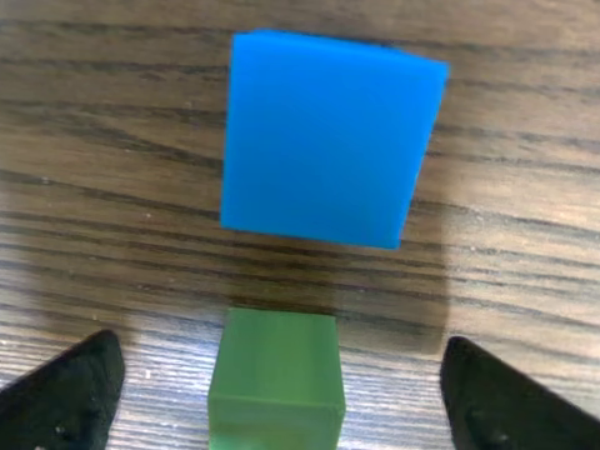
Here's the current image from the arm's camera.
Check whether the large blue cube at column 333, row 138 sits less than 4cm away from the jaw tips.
nope
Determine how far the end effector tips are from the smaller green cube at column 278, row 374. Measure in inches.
Around 0.7in to the smaller green cube at column 278, row 374.
